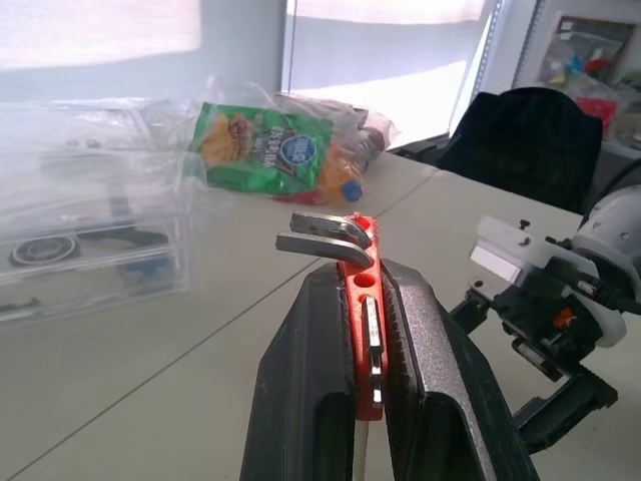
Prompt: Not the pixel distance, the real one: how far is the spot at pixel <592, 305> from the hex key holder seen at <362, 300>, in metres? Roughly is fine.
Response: 0.19

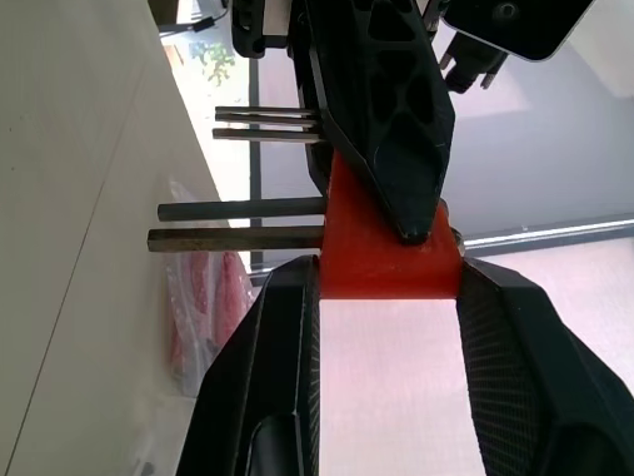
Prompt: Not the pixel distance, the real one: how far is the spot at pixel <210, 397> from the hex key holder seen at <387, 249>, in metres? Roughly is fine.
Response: 0.05

